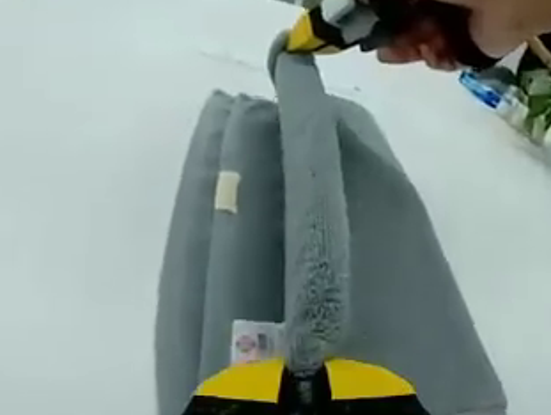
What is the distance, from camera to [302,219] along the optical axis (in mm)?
151

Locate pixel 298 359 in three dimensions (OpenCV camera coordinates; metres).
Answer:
(0.006, 0.048, 0.113)

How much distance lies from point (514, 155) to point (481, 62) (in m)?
0.488

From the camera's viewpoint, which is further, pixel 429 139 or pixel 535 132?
pixel 535 132

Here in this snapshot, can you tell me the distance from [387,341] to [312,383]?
0.091 metres

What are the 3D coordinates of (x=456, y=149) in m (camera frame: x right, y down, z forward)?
(0.268, -0.085, 0.512)

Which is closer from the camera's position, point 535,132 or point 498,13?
point 498,13

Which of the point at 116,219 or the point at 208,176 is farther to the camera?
the point at 208,176

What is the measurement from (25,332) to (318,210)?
0.507 ft

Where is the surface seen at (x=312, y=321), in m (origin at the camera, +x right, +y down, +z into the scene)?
(0.012, 0.038, 0.122)

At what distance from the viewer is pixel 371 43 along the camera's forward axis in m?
0.276

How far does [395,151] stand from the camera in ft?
1.407

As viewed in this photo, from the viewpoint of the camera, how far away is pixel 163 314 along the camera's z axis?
18.5cm

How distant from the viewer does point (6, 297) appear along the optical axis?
156 mm

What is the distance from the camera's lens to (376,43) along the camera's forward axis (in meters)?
0.274

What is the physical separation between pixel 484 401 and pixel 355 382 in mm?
123

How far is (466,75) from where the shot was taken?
0.945m

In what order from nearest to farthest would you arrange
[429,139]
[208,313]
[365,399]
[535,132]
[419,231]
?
[365,399] < [208,313] < [419,231] < [429,139] < [535,132]

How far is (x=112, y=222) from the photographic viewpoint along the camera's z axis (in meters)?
0.220

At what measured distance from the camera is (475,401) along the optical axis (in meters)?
0.156

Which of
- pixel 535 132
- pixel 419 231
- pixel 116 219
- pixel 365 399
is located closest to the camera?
pixel 365 399

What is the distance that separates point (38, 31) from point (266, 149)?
0.373 metres

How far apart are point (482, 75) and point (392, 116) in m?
0.577
